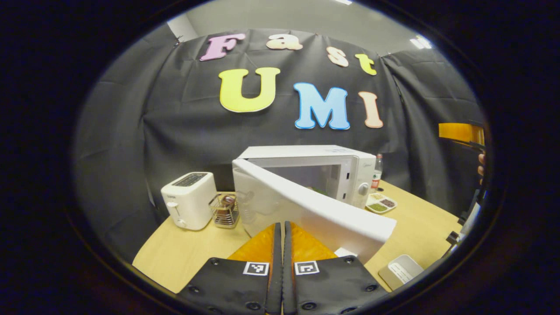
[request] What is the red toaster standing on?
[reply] The toaster is white; it stands on a wooden table.
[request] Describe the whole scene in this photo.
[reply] A wide-angle view shows a light wooden table with several things on it, including a white microwave standing open and a toaster to its left. Behind the table hangs a dark cloth decorated with colourful letters. The gripper's two jaws, each with a black-and-white marker, reach in from the bottom.
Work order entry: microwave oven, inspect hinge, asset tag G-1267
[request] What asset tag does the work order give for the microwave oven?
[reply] The asset tag for the microwave oven is G-1267.
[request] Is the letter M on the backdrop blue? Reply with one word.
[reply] Yes
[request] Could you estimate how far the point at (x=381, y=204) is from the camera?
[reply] 48.8 centimetres.
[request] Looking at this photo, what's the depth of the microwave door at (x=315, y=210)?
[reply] 12.6 centimetres.
